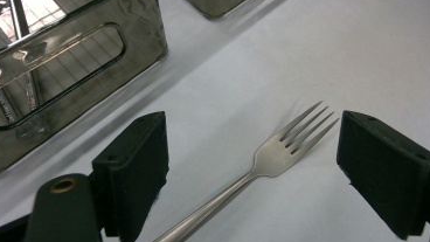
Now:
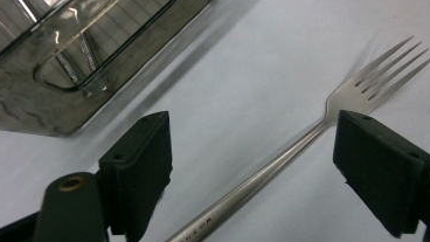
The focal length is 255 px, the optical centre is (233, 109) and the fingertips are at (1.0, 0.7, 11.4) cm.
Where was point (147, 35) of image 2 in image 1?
[95, 83]
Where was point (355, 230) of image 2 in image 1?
out of view
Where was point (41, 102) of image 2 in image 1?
out of view
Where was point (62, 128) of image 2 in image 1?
out of view
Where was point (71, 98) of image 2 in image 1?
[1, 137]
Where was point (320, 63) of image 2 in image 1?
[251, 119]
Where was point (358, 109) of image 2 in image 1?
[281, 161]
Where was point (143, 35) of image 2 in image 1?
[91, 82]
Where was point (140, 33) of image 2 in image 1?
[89, 79]
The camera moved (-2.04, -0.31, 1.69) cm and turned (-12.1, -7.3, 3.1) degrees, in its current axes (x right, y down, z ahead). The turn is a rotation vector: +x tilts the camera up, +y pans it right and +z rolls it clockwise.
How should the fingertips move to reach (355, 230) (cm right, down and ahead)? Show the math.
In image 1: out of view, so can't triangulate
Estimated depth ≈ 14.4 cm
Right of the camera ≈ 7.0 cm
Down from the camera ≈ 7.0 cm
Offset = (right, down, depth) - fingertips = (7.0, 7.0, 14.4) - (1.0, 0.7, 11.4) = (6.0, 6.3, 3.0) cm
Would the fingertips close on that exact spot? no
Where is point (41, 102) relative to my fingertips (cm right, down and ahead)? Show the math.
In image 1: out of view, so can't triangulate
Estimated depth ≈ 12.5 cm
Right of the camera ≈ -9.6 cm
Down from the camera ≈ -0.3 cm
Offset = (right, down, depth) - fingertips = (-9.6, -0.3, 12.5) - (1.0, 0.7, 11.4) = (-10.6, -1.0, 1.1) cm
Would the fingertips close on that exact spot? no
